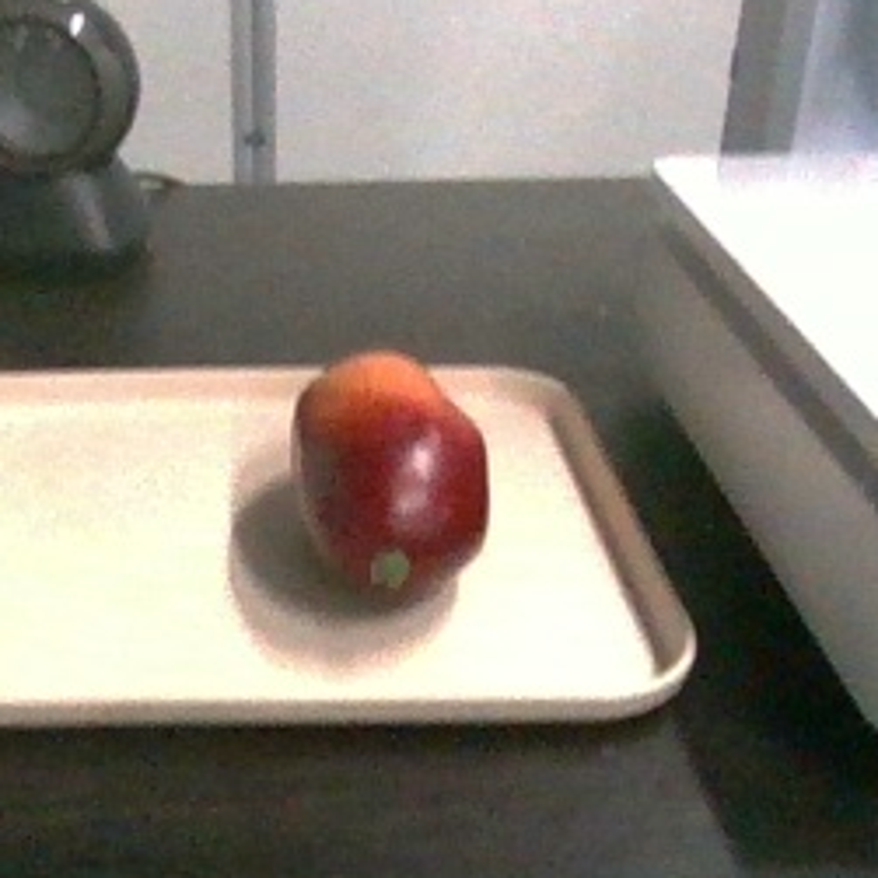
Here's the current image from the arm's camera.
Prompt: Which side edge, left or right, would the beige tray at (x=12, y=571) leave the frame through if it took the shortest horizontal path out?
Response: left

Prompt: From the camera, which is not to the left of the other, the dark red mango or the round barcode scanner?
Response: the dark red mango

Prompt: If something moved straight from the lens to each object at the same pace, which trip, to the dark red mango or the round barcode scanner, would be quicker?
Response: the dark red mango

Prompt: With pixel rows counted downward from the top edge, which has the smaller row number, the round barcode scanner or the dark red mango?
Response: the round barcode scanner

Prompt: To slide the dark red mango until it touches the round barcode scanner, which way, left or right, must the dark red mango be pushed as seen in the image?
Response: left

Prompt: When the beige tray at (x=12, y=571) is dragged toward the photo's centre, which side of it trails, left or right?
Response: left

